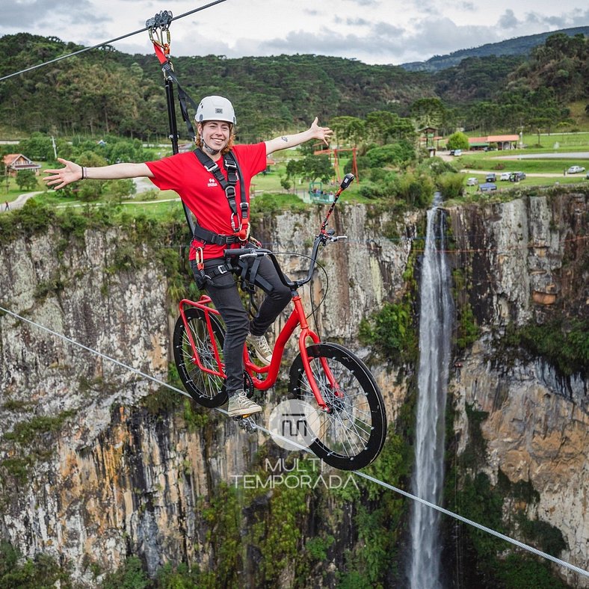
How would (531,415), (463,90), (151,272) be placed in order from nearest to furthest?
(151,272)
(531,415)
(463,90)

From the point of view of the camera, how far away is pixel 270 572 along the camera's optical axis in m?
15.3

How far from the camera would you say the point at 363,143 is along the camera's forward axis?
22391 mm

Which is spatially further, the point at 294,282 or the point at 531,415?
the point at 531,415

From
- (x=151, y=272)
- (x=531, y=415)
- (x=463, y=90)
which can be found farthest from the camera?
(x=463, y=90)

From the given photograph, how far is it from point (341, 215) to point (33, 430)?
8.95m

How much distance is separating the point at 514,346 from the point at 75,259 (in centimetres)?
1210

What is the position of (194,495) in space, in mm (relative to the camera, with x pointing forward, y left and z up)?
(14812, 2501, -5030)

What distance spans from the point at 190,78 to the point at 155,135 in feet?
24.9

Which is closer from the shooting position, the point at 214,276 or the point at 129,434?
the point at 214,276

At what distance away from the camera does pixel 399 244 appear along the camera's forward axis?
16062mm

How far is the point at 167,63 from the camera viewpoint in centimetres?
527

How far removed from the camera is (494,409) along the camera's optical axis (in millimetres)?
17594

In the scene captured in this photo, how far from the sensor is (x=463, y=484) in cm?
1781

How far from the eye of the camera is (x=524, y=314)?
1683 centimetres

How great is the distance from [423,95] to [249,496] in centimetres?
3371

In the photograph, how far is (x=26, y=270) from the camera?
42.4ft

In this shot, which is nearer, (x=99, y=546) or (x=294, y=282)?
(x=294, y=282)

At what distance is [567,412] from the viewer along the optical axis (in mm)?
16641

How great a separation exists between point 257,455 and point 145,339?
4.25m

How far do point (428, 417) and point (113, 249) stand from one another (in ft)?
33.0

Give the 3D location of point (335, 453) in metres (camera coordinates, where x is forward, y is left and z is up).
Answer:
(4.27, -0.29, -1.15)

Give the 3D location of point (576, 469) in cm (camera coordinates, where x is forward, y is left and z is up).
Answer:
(1670, -797, -495)
